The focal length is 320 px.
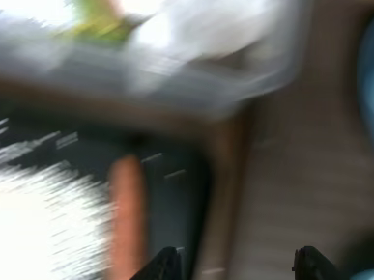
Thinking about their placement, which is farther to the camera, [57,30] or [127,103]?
[127,103]

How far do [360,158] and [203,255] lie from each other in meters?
0.158

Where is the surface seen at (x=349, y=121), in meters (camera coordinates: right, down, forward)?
(0.145, -0.016, 0.262)

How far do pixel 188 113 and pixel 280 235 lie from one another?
0.403 ft

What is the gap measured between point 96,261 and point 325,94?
0.229 meters

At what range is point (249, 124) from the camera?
0.258m

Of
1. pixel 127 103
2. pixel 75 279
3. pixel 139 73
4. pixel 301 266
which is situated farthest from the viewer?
pixel 127 103

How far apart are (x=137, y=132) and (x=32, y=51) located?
0.086 meters

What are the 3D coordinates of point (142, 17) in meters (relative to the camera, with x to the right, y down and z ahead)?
(-0.030, -0.085, 0.230)

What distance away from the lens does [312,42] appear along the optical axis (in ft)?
0.912

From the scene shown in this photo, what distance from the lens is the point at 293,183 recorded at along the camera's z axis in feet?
0.817

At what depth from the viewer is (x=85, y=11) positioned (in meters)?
0.213

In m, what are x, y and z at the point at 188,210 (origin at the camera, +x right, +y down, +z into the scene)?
(0.002, 0.055, 0.242)

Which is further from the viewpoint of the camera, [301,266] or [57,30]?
[57,30]

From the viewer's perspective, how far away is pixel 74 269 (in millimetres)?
230

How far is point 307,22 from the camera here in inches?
11.11

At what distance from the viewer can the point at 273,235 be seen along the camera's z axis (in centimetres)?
24.0

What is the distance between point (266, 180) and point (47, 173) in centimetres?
16.5

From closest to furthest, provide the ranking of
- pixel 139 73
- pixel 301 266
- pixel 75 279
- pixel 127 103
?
pixel 301 266
pixel 139 73
pixel 75 279
pixel 127 103

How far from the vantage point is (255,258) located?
0.236 meters

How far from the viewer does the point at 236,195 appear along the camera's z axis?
9.66 inches

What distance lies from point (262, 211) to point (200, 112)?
94mm

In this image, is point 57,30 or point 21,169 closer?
point 57,30
